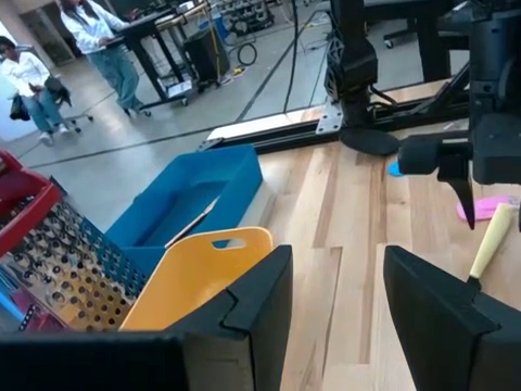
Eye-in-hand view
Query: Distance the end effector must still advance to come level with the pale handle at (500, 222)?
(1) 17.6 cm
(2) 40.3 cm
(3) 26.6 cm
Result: 3
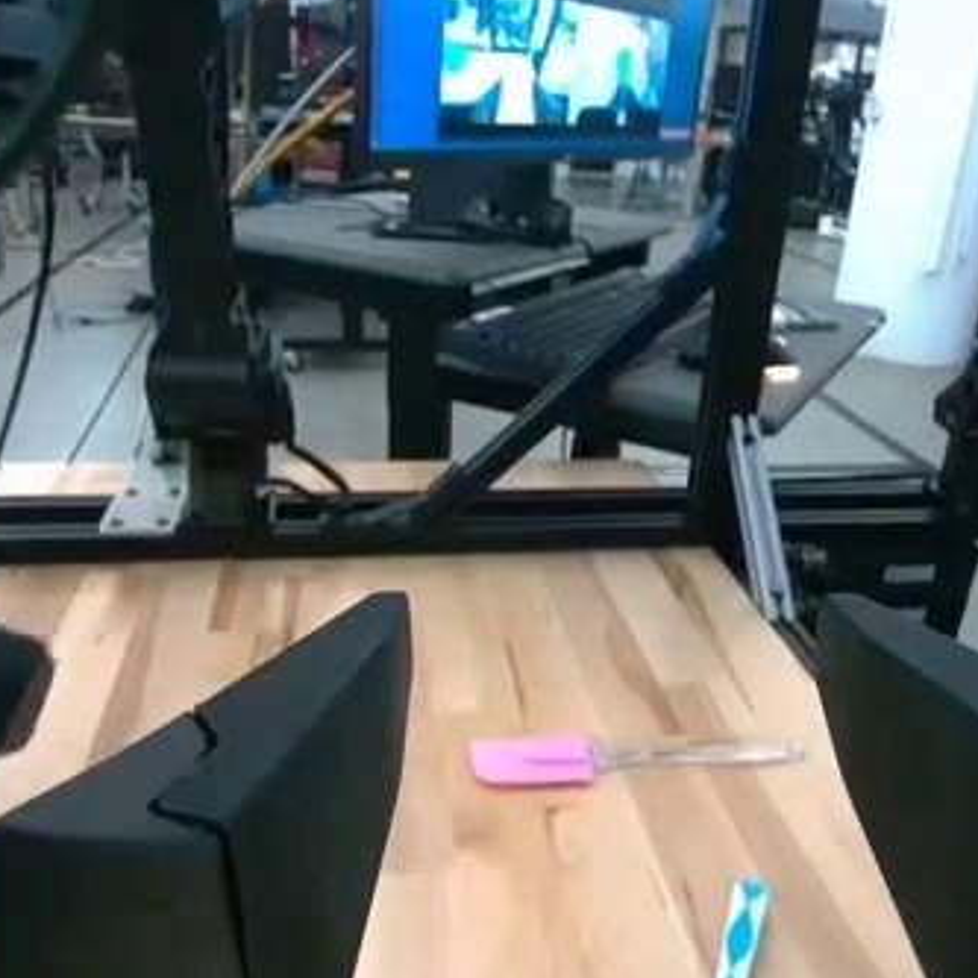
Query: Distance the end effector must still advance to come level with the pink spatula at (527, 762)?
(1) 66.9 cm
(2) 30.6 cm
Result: 2
